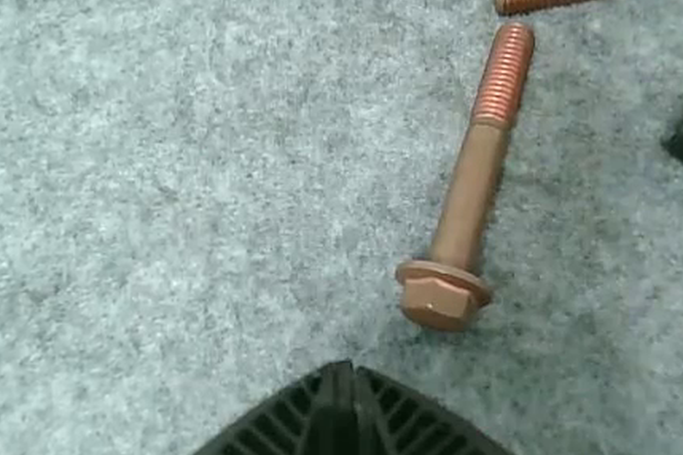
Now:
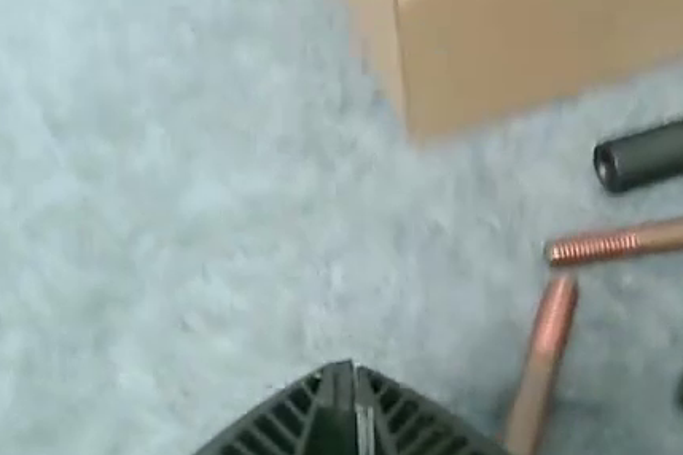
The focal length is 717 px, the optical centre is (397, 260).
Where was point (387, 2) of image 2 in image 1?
out of view
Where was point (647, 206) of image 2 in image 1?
out of view
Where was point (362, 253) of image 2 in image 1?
[263, 4]
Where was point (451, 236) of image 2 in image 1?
out of view
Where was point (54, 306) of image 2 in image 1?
out of view
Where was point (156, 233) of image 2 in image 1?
out of view
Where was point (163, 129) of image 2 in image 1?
out of view
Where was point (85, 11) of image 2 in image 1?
out of view
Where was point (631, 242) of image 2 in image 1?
out of view
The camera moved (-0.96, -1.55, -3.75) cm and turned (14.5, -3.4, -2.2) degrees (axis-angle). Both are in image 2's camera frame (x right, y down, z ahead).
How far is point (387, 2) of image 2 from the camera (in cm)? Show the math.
In image 1: out of view, so can't triangulate
Depth ≈ 20.0 cm
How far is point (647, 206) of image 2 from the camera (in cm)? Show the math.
In image 1: out of view, so can't triangulate
Depth ≈ 23.2 cm
